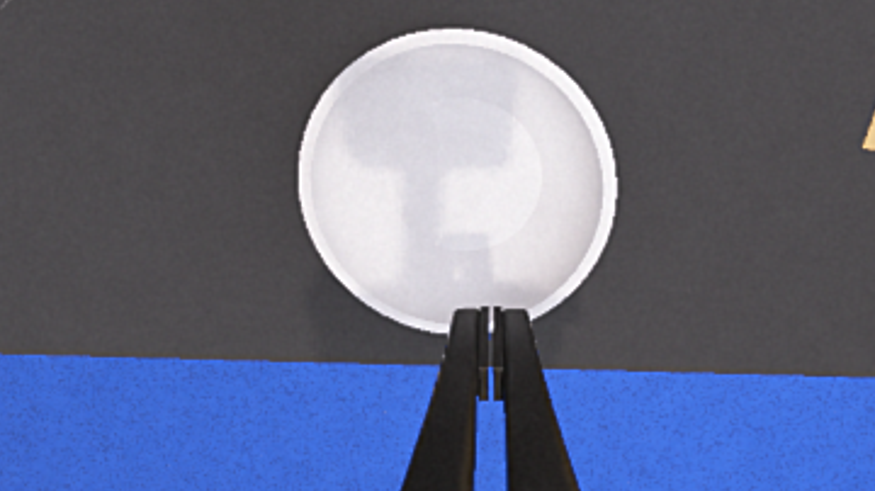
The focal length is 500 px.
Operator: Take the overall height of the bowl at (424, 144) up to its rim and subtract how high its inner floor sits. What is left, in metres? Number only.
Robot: 0.022
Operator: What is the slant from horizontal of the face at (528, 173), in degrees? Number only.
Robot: 1
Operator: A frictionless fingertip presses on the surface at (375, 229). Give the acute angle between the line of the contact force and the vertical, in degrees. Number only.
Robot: 41
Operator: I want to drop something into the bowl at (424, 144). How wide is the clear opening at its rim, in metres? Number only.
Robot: 0.090
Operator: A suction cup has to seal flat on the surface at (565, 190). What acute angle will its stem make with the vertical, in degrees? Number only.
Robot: 42
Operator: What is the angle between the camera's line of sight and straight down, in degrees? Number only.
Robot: 25
